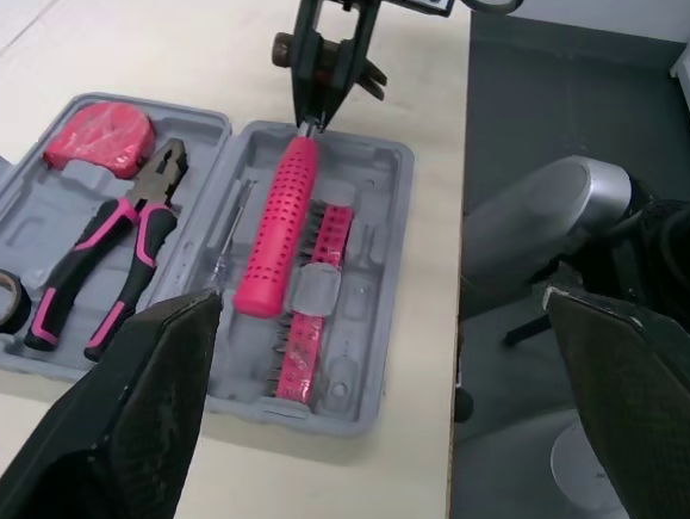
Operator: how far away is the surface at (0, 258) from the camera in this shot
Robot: approx. 26.7 centimetres
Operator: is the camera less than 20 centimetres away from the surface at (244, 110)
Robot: nope
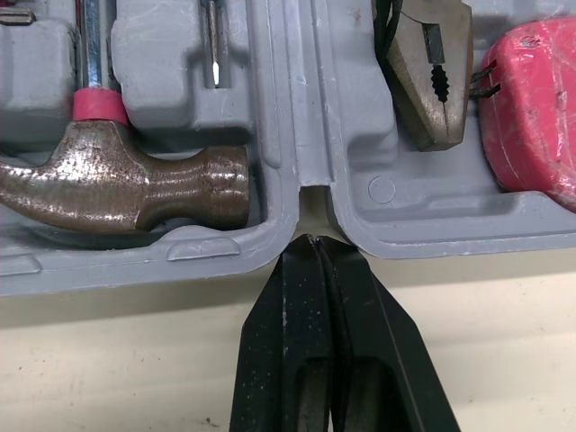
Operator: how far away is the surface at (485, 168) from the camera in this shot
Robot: approx. 10.7 centimetres
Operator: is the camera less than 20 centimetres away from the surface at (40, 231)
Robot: yep
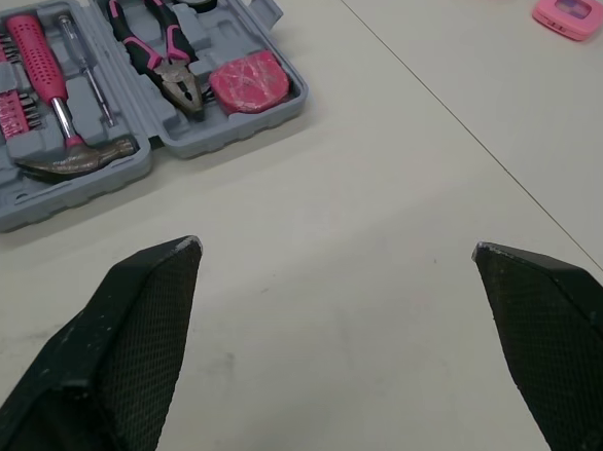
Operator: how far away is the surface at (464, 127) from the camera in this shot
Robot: approx. 33.5 centimetres
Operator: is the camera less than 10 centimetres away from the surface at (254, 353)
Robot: nope
